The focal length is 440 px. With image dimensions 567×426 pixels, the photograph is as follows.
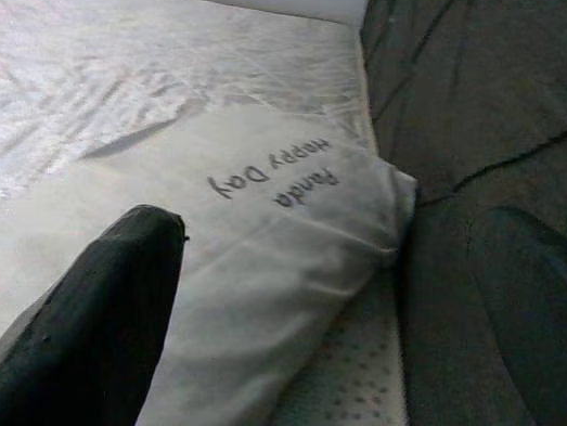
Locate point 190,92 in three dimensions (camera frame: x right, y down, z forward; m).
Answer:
(-0.179, -0.231, 0.848)

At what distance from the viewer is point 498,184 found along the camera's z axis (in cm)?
32.9

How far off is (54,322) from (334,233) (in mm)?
365

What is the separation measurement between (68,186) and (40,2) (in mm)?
938

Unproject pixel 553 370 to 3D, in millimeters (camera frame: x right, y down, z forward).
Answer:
(44, 26, 73)

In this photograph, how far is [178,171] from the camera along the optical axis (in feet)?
1.325

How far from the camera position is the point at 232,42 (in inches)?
41.04

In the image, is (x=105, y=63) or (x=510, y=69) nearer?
(x=510, y=69)

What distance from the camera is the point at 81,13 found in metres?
1.059

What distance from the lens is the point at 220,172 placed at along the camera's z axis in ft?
1.340

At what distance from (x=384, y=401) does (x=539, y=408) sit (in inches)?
15.41

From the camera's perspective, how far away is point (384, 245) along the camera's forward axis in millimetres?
477

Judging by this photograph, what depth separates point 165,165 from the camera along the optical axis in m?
0.414

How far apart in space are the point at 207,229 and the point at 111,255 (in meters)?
0.288

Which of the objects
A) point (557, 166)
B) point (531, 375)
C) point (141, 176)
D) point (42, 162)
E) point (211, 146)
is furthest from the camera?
point (42, 162)

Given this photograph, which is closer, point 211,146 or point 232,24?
point 211,146

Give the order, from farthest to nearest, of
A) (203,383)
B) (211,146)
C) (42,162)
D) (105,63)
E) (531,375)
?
(105,63) → (42,162) → (211,146) → (203,383) → (531,375)

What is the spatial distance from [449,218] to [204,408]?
0.266 m

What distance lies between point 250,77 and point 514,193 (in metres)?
0.719

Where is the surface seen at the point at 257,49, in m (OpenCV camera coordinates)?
(-0.061, -0.386, 1.033)

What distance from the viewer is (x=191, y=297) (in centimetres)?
32.2

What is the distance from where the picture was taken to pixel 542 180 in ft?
0.904

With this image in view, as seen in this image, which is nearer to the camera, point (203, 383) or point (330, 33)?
point (203, 383)
